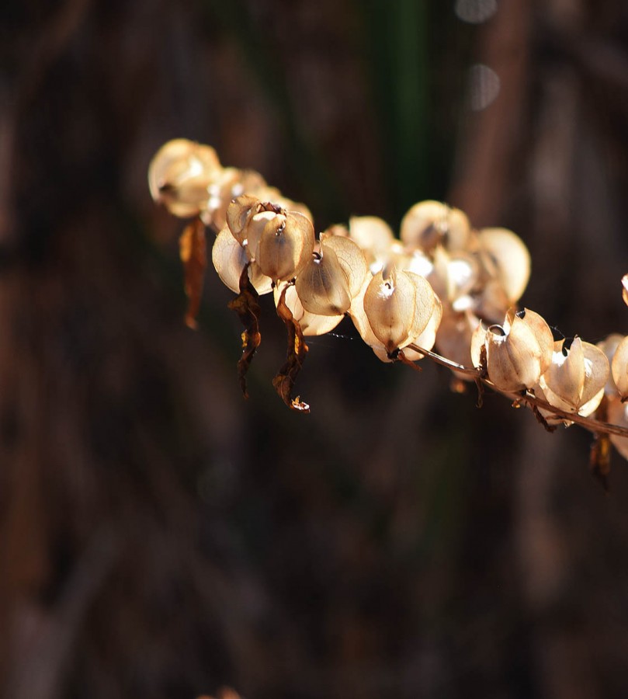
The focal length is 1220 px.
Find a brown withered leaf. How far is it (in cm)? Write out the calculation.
Location: (249, 322)
Edge pixels: (248, 263), (248, 397)
Size in pixels = 397 - 263 = 134 px
Physical size ~ 2.0 cm
Distance = focal length * physical size / size in pixels = 1220 * 2.0 / 134 = 18.2 cm
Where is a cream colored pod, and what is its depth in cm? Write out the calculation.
Location: (397, 311)
Edge pixels: (370, 345), (424, 278)
Size in pixels = sqrt((424 - 370)**2 + (345 - 278)**2) = 86 px
Physical size ~ 1.3 cm
Distance = focal length * physical size / size in pixels = 1220 * 1.3 / 86 = 18.4 cm
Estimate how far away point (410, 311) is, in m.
0.177
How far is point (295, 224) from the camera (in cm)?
17.6
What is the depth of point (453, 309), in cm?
21.6
